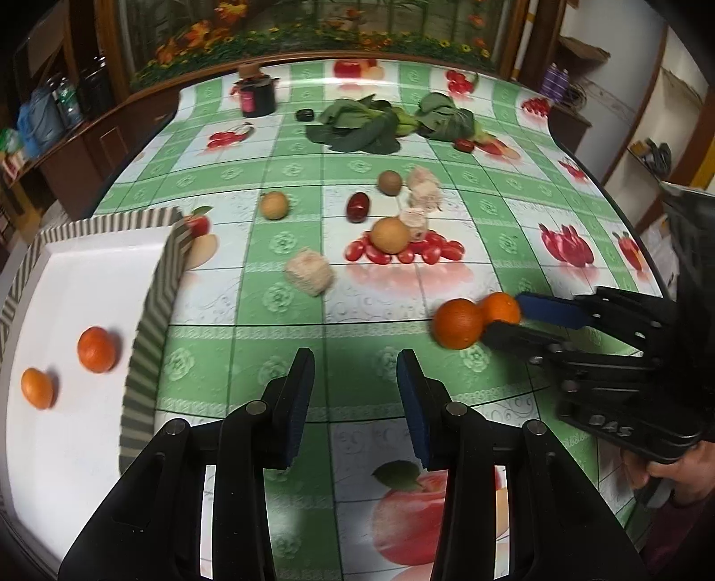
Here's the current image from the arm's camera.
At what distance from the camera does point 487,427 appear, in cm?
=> From the viewpoint of this photo, point 487,427 is 6.5 centimeters away.
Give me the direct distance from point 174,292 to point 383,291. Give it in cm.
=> The distance separating point 174,292 and point 383,291 is roughly 15.1 centimeters.
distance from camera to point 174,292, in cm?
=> In this image, the depth of point 174,292 is roughly 16.9 centimeters.
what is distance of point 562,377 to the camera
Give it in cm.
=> The distance between the lens and point 562,377 is 9.6 centimeters.
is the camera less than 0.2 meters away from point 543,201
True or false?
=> false
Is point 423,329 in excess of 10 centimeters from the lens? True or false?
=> true
